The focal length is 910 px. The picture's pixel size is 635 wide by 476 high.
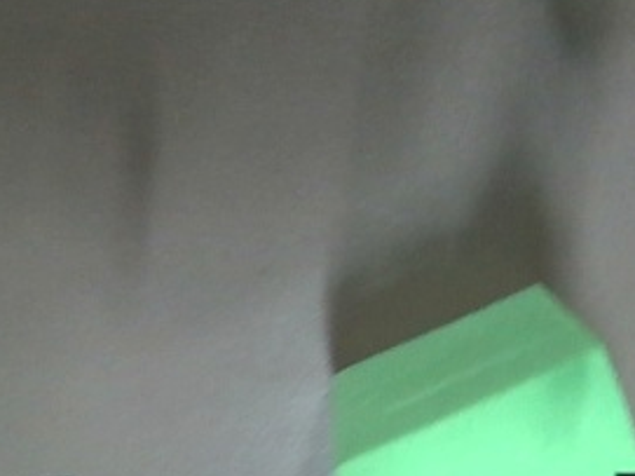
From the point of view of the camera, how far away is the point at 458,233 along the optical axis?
23.6 cm

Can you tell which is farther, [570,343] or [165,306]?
[165,306]

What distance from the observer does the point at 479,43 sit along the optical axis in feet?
0.746

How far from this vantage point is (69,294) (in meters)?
0.240

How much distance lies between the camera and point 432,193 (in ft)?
0.769

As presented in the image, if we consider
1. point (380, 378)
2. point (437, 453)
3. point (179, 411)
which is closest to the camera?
point (437, 453)

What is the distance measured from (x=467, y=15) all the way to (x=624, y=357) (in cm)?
10.1

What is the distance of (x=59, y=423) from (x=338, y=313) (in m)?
0.077

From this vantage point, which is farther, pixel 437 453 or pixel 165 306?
pixel 165 306

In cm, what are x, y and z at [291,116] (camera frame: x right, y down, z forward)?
(-0.6, -3.1, 23.1)

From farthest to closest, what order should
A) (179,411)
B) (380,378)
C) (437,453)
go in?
(179,411), (380,378), (437,453)

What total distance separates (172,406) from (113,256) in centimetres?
4.2

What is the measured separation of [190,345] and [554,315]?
0.307 feet

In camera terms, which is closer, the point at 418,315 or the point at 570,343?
the point at 570,343

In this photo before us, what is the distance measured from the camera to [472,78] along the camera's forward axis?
0.229 meters

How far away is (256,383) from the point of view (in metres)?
0.244

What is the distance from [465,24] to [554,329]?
80 mm

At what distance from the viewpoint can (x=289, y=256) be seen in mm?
238

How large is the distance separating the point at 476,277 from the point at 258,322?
0.190 ft

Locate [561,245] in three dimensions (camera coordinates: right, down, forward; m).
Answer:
(0.065, 0.002, 0.237)

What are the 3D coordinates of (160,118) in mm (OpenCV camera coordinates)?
(-39, -30, 232)

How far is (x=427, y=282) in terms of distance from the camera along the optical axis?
239 mm

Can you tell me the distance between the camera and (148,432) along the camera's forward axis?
24.7cm
